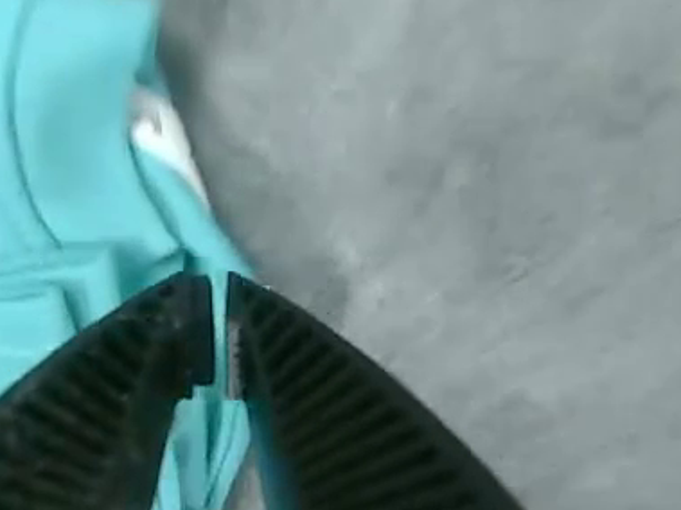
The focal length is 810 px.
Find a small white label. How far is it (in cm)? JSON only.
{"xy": [159, 135], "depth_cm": 15.3}
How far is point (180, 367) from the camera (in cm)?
12.4
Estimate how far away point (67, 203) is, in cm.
15.6
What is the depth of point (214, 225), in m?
0.160
